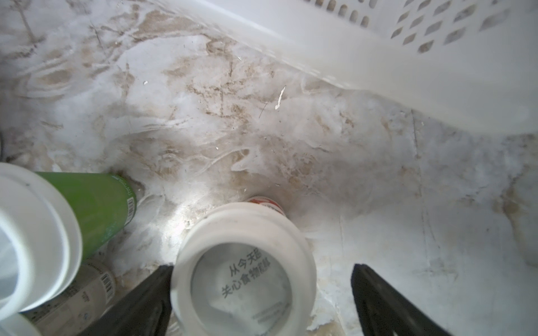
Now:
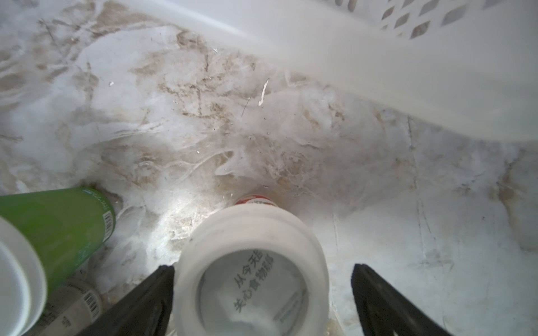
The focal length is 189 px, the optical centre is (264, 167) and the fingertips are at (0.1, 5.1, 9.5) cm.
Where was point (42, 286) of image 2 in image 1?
[79, 252]
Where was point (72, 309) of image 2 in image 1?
[91, 286]
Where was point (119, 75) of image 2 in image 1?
[153, 76]
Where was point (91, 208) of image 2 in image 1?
[118, 192]
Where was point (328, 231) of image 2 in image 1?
[334, 232]
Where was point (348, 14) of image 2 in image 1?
[361, 30]
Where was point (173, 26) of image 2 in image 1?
[204, 35]
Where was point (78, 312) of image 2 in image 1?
[96, 290]
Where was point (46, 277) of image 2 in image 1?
[82, 245]
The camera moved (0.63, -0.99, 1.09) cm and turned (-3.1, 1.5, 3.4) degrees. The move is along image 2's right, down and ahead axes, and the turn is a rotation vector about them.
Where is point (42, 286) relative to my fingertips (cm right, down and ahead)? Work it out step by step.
Same point in image 1: (79, 252)
Lens distortion: small
Without the rotation = (79, 252) rotated by (3.1, -1.5, -3.4) degrees = (79, 253)
Shift in x = 79 - 42 = 37 px
Pixels from centre = 79 - 264 = -185 px
Depth = (focal length * move right - pixels from centre * move ahead) / shift = (189 * 0.63 - (-185) * 1.09) / 37 = (119.07 - (-201.65)) / 37 = 320.72 / 37 = 8.7 cm
Right of the camera ~ -10.3 cm
Down from the camera ~ 5.1 cm
From the fingertips = (right, down, depth) - fingertips = (-10.3, 5.1, 8.7) - (0.1, 5.1, 9.5) = (-10.4, 0.0, -0.8) cm
Between the fingers? no
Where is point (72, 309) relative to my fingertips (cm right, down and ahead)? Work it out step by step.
Same point in image 1: (91, 286)
Lens distortion: small
Without the rotation = (91, 286) rotated by (3.1, -1.5, -3.4) degrees = (95, 285)
Shift in y = 285 - 309 = -24 px
Pixels from centre = 285 - 167 = 118 px
Depth = (focal length * move down - pixels from centre * move ahead) / shift = (189 * (-0.99) - 118 * 1.09) / (-24) = (-187.11 - 128.62) / (-24) = -315.73 / (-24) = 13.2 cm
Right of the camera ~ -13.5 cm
Down from the camera ~ 9.3 cm
From the fingertips = (right, down, depth) - fingertips = (-13.5, 9.3, 13.2) - (0.1, 5.1, 9.5) = (-13.6, 4.2, 3.7) cm
Between the fingers? no
